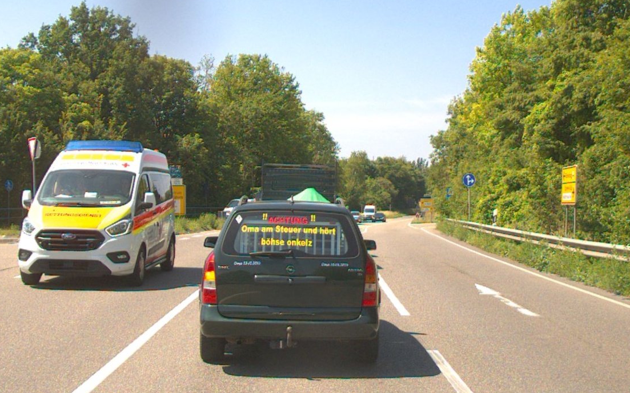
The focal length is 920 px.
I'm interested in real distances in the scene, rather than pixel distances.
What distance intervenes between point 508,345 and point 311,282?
9.36 ft

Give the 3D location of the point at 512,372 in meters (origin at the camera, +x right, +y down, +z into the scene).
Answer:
(1.75, 1.49, 8.20)

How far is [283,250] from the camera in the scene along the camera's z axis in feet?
28.7

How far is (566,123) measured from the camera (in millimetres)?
36599

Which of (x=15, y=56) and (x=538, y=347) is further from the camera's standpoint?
(x=15, y=56)

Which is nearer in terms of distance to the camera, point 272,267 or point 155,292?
point 272,267

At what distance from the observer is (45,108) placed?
63.2 meters

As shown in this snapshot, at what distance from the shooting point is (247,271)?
7.85m

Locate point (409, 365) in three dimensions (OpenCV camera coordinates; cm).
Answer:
(86, 148, 844)

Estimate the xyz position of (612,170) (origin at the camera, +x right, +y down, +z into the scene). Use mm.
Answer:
(7844, -657, 24261)

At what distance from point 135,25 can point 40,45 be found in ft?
23.6

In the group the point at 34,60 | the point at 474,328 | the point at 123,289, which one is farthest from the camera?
the point at 34,60

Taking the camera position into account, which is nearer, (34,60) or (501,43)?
(501,43)

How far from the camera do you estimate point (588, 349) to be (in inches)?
375

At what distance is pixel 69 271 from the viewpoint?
50.9 feet

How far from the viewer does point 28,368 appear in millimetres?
8041

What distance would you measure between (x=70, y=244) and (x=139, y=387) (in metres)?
8.44

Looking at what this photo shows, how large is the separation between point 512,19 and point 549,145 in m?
21.4

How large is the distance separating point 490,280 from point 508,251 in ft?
28.5

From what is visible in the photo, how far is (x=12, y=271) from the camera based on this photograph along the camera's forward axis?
59.6 ft

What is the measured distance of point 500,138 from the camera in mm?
50819

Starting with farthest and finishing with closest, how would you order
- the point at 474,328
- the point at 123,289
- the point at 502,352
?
the point at 123,289 > the point at 474,328 > the point at 502,352

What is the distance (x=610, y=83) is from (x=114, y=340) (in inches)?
713
